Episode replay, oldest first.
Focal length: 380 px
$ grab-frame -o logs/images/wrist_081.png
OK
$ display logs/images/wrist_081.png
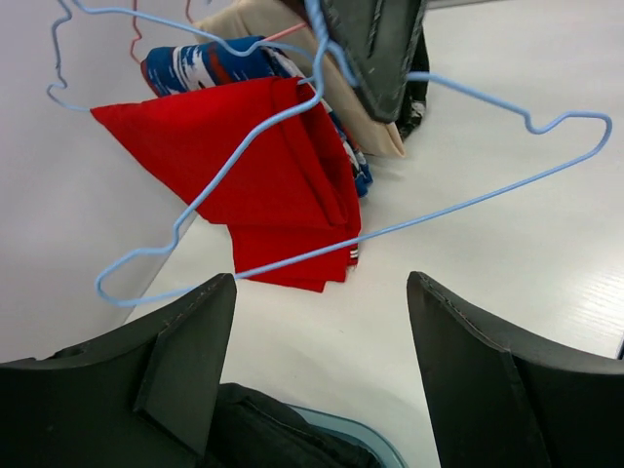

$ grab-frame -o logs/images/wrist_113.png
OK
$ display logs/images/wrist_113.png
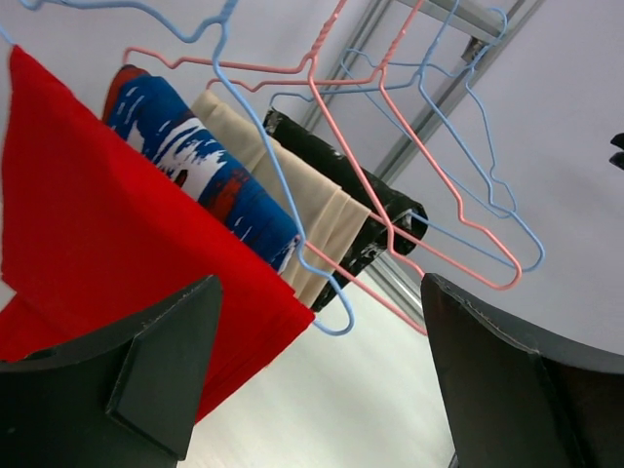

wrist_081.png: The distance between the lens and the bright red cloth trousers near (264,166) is 42.4 cm.
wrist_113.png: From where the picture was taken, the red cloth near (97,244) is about 31.0 cm away.
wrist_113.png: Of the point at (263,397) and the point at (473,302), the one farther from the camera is the point at (263,397).
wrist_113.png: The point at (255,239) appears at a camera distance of 34.1 cm.
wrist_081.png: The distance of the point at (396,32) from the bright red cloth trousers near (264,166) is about 24.4 cm.
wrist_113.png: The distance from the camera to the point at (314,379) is 58.9 cm.
